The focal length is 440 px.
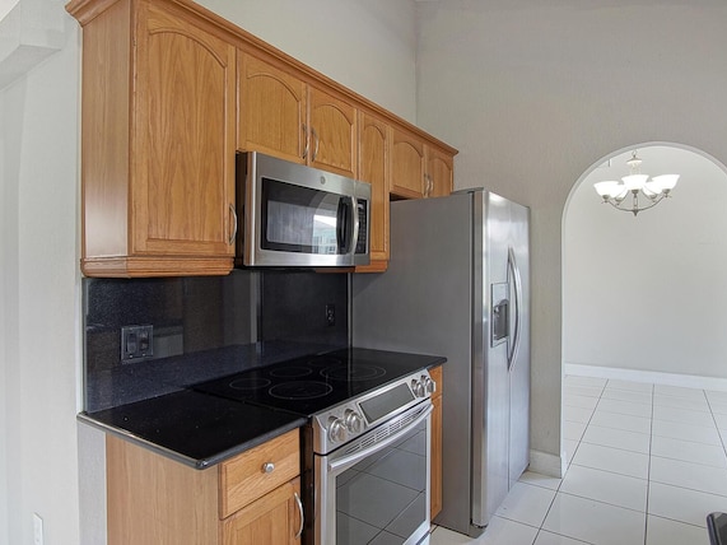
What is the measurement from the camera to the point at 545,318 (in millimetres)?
3061

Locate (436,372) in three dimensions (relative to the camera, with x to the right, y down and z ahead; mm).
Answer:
(389, 536, 2393)

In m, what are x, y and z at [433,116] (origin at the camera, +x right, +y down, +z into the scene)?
(0.55, -1.23, 3.52)

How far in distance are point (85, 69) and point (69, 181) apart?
0.38 meters

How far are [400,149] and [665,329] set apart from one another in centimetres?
421

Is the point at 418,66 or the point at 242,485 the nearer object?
the point at 242,485

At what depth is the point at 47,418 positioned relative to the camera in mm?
1678

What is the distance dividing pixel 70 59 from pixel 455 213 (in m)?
1.79

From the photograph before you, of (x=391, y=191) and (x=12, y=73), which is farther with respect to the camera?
(x=391, y=191)

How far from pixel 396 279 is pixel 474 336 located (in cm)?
55

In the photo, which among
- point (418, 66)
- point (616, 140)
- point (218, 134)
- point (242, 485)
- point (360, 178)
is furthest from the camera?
point (418, 66)

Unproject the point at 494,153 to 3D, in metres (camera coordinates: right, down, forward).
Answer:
(0.95, -0.86, 3.24)

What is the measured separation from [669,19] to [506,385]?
2.42m

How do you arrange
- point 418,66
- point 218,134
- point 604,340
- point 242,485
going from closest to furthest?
point 242,485 → point 218,134 → point 418,66 → point 604,340

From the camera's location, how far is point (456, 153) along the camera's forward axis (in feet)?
11.1

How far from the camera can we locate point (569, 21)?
3.01 m

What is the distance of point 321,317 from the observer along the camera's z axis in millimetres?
2571

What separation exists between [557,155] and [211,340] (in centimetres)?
251

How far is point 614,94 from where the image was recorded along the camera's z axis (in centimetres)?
287

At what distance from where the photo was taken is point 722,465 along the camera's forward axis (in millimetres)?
3134

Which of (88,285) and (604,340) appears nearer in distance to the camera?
(88,285)

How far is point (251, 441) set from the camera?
4.32 ft

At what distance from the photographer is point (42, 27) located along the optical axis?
5.07 ft
